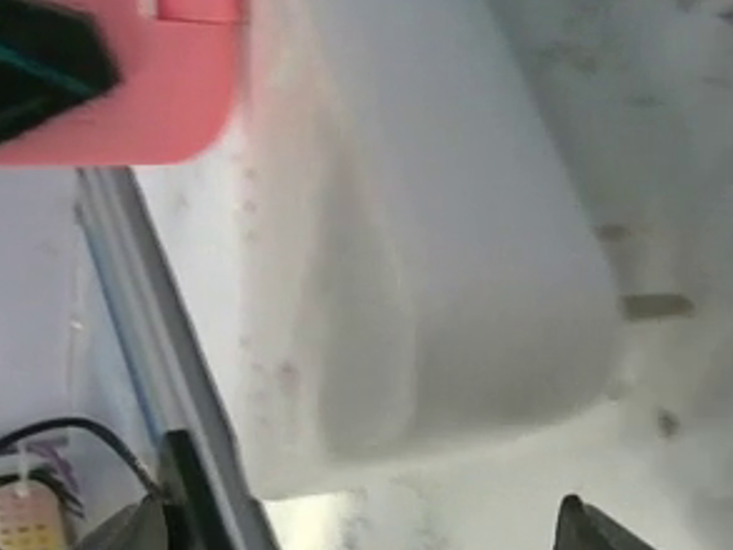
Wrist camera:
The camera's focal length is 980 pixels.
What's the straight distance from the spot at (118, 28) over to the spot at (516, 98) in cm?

7.3 cm

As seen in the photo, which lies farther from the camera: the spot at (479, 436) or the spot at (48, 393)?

The spot at (48, 393)

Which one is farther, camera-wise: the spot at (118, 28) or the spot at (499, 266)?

The spot at (118, 28)

